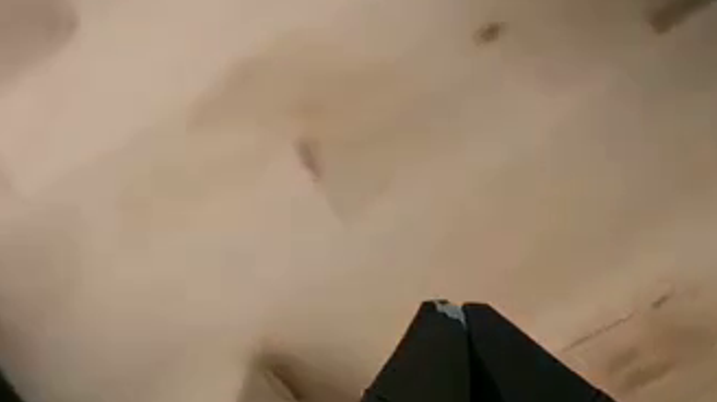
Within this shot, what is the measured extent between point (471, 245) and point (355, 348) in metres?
0.071

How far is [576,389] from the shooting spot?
0.239 ft

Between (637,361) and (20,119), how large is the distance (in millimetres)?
298

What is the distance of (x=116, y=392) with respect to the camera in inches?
13.21

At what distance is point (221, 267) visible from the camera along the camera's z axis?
1.063 feet

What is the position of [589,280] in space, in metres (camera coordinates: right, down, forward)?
(0.105, 0.036, 0.315)

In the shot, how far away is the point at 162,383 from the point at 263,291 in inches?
2.58

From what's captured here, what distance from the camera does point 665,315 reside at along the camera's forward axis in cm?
31.5

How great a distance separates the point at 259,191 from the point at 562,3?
15.5 centimetres

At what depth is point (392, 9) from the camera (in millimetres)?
304

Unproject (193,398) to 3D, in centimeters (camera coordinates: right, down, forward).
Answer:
(-7.7, 9.3, 33.4)

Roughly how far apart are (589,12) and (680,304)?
13.8 centimetres

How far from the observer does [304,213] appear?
31.8cm

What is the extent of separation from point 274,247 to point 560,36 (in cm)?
15.6

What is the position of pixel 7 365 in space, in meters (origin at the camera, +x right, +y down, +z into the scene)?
(-0.163, 0.077, 0.337)

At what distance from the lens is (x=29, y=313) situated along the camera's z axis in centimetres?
33.3

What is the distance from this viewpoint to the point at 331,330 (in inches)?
12.81

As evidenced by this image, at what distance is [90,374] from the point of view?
1.099 ft
